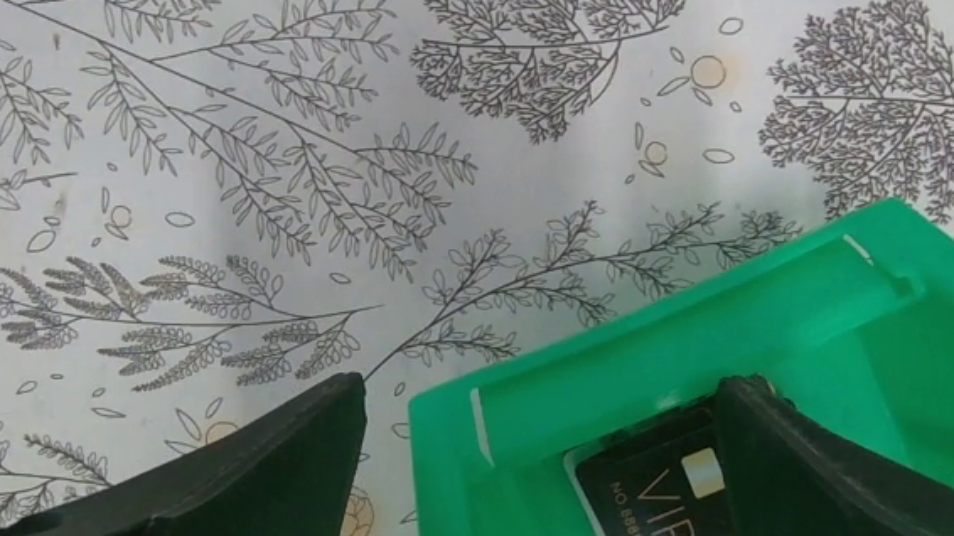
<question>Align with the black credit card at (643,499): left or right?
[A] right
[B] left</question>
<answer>A</answer>
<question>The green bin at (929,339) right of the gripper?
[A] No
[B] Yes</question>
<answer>B</answer>
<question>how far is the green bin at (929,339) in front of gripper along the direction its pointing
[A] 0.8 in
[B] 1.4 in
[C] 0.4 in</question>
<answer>C</answer>
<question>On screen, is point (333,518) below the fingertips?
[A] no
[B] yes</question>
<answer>B</answer>
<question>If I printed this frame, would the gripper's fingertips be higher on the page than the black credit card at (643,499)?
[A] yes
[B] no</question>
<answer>A</answer>
